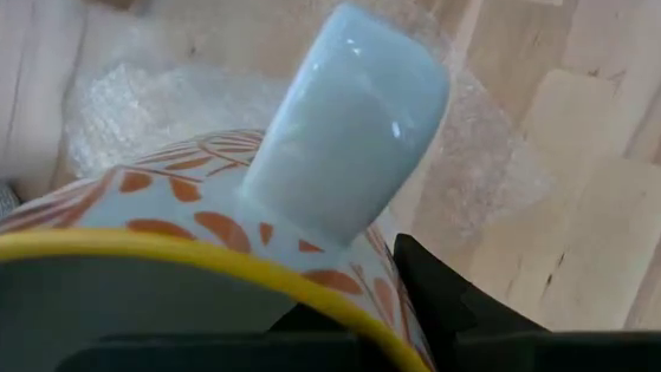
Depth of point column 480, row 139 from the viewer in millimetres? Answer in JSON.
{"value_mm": 232}
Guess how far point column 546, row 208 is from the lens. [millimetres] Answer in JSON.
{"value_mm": 219}
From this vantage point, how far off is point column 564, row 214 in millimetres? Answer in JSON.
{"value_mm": 215}
